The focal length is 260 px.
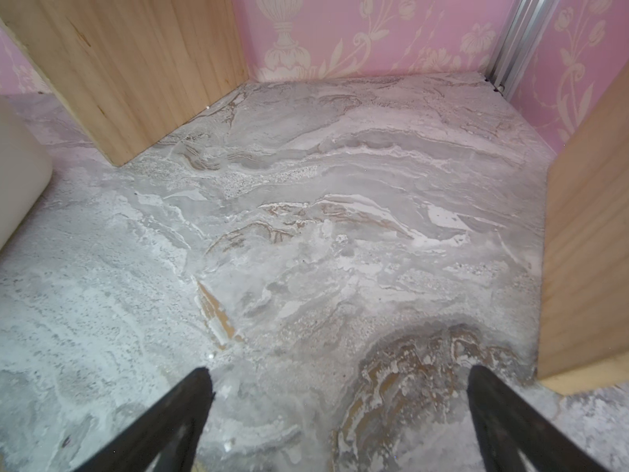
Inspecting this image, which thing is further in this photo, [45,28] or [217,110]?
[217,110]

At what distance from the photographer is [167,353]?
0.169 metres

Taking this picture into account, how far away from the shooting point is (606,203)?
0.138 metres

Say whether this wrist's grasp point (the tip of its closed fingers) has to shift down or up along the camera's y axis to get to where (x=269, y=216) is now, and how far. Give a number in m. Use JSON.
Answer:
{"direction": "up", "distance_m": 0.065}

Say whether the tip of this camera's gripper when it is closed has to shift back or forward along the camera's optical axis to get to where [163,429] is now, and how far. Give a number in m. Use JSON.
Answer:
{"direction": "back", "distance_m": 0.020}

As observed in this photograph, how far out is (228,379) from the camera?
0.518 feet

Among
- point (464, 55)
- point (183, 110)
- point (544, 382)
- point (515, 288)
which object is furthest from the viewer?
point (464, 55)

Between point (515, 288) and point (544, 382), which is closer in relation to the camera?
point (544, 382)

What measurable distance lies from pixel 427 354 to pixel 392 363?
0.022m

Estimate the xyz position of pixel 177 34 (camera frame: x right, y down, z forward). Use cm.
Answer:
(-13.5, -18.7, 27.2)

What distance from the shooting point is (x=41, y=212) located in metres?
0.245

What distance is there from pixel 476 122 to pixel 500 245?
166 millimetres

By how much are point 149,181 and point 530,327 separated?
325 mm

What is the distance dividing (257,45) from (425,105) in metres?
0.234

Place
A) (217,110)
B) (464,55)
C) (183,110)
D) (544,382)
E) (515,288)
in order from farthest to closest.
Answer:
(464,55) → (217,110) → (183,110) → (515,288) → (544,382)

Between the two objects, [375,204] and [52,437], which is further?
[375,204]

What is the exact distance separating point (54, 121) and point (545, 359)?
0.507 m

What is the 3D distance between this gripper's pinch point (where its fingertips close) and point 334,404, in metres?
0.062

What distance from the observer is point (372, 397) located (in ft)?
0.479

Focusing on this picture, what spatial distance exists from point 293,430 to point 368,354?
5.5 centimetres

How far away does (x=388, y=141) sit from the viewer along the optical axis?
277 mm

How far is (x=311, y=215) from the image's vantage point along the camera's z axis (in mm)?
225

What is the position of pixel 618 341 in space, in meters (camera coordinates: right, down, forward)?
(0.126, 0.041, 0.100)

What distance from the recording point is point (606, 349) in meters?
0.105

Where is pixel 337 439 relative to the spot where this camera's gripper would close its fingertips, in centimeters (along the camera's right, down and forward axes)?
(0.4, 4.8, 4.1)

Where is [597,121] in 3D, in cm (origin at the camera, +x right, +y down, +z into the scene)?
(21.0, -7.9, 17.8)

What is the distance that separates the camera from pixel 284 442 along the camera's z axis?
0.139m
